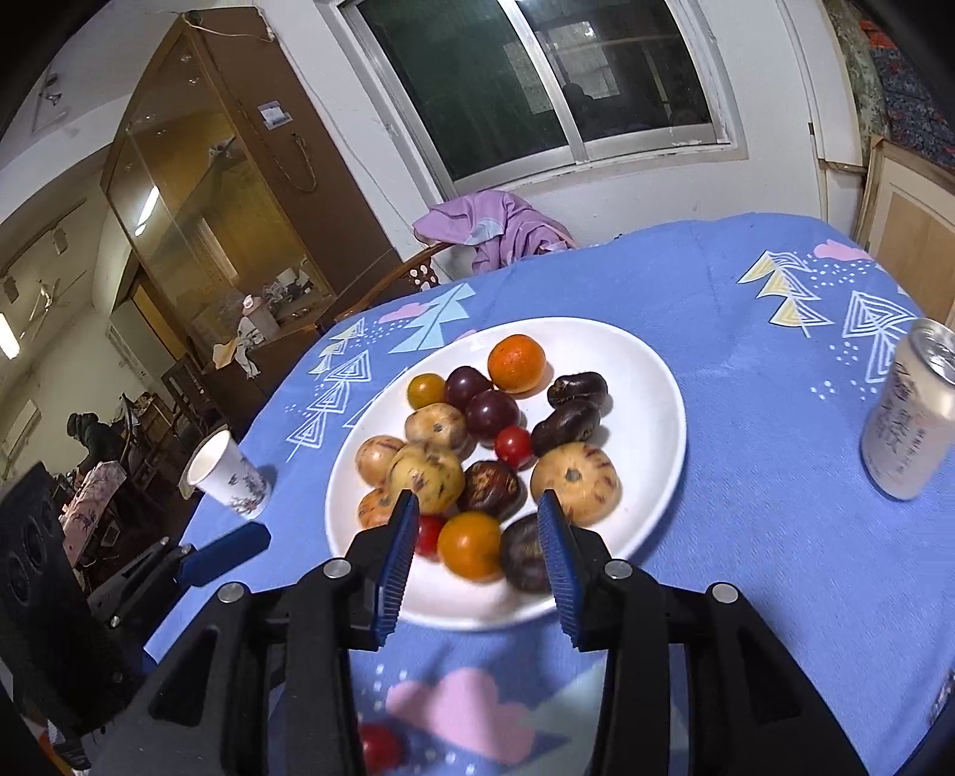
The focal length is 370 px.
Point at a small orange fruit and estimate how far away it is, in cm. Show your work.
Position in the image: (515, 362)
Opposite edges: (497, 344), (536, 384)
Apparent size = √((536 − 497)² + (384 − 344)²) = 56 px
Real size ≈ 4.4 cm
Depth = focal length × real size / apparent size = 370 × 4.4 / 56 = 29.1 cm
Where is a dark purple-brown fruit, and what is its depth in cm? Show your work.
Position in the image: (492, 410)
Opposite edges: (468, 430), (512, 398)
Apparent size = √((512 − 468)² + (430 − 398)²) = 54 px
Real size ≈ 3.8 cm
Depth = focal length × real size / apparent size = 370 × 3.8 / 54 = 26.0 cm
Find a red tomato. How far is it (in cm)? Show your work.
Position in the image: (512, 446)
Opposite edges: (501, 459), (528, 432)
Apparent size = √((528 − 501)² + (459 − 432)²) = 38 px
Real size ≈ 2.5 cm
Depth = focal length × real size / apparent size = 370 × 2.5 / 38 = 24.3 cm
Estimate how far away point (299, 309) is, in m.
1.225
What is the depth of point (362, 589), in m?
0.074
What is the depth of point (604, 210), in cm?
107.9
